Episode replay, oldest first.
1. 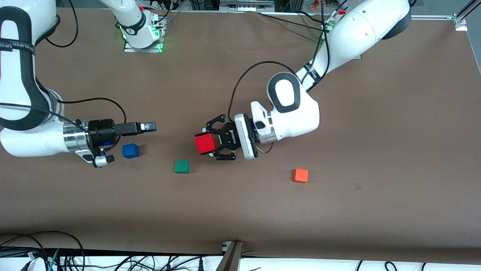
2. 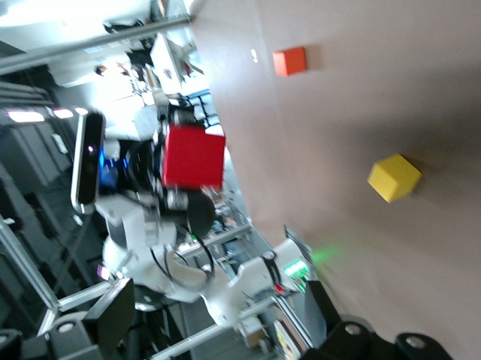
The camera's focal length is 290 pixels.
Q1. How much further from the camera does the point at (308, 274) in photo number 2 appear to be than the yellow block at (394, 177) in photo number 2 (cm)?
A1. around 62.8 cm

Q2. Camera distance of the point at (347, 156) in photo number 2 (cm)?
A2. around 61.9 cm

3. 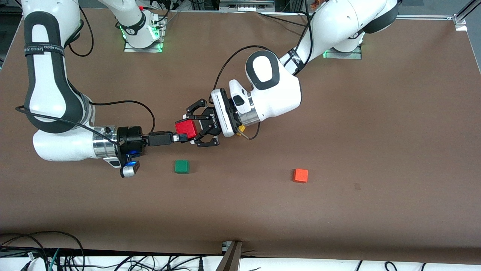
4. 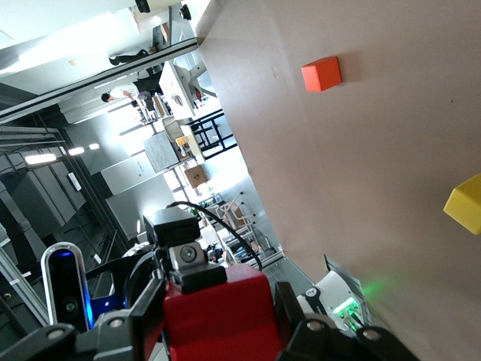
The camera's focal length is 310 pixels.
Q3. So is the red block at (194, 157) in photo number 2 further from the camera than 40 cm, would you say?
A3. no

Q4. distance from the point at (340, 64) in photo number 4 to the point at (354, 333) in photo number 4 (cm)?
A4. around 55.3 cm

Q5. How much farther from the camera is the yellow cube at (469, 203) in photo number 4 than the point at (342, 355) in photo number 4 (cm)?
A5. around 27.3 cm

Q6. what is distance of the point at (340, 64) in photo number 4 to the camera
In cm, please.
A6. around 56.6 cm

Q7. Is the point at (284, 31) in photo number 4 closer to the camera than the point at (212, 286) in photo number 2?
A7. yes

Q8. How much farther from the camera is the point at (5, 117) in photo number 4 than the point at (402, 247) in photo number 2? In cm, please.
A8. 71.8 cm

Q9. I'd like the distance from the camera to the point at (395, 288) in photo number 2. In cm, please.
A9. around 62.6 cm

